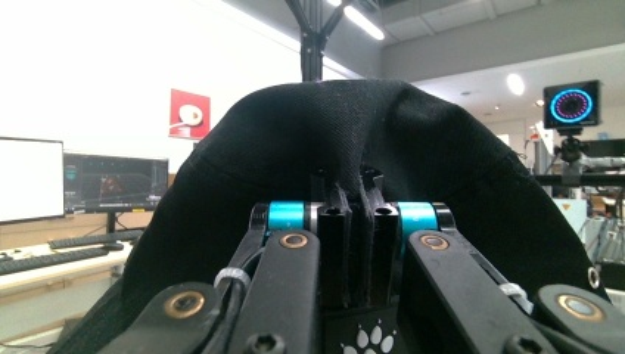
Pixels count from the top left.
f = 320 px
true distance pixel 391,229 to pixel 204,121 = 3.95 m.
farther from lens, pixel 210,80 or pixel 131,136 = Pixel 210,80.
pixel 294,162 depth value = 0.12 m.
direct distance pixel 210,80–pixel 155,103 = 0.75 m.
